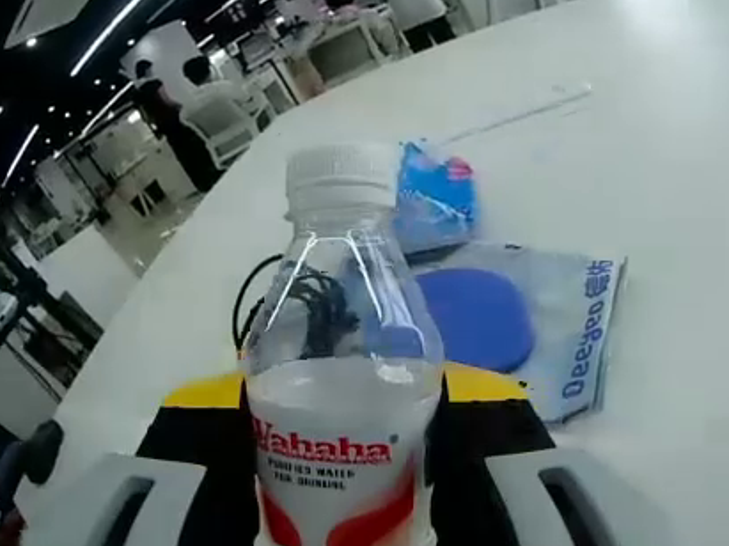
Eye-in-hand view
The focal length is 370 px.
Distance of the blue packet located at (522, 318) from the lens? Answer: 20.6 centimeters
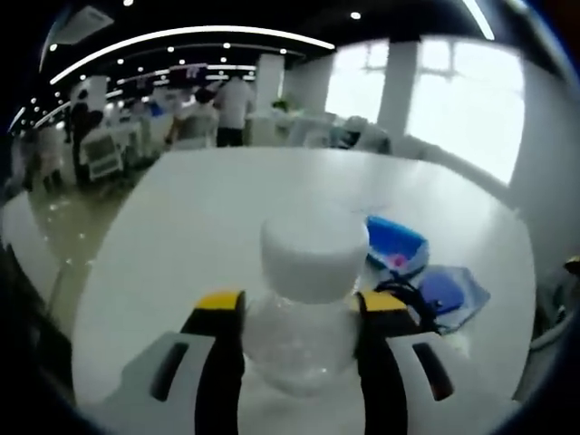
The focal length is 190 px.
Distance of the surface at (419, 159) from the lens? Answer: 228.3 centimeters
